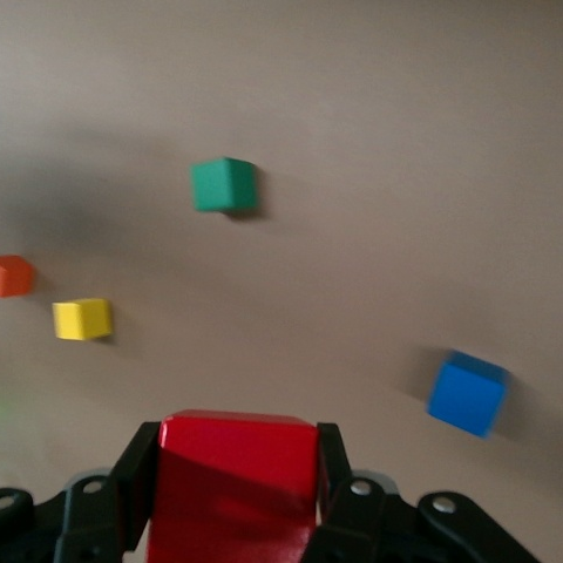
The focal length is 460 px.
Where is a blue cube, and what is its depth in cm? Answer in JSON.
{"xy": [468, 393], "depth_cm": 36.5}
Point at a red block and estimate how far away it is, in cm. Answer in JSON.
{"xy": [236, 486], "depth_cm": 14.2}
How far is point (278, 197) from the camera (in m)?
0.486
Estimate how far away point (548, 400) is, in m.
0.380
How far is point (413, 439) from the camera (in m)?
0.443
